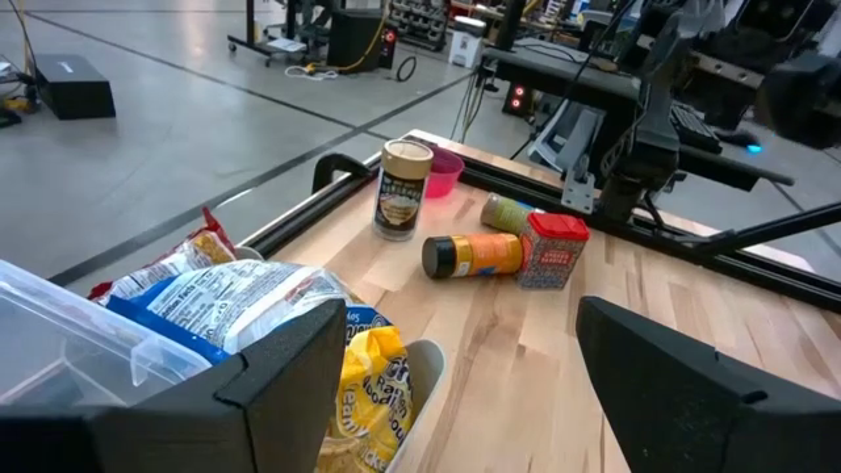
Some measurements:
### Swinging the camera right or left: which one points it more away from the snack bags at pixel column 243, row 309?
right

### Swinging the camera left or right would put the snack bags at pixel column 243, row 309 closer to the centre of view. Which is it?
left

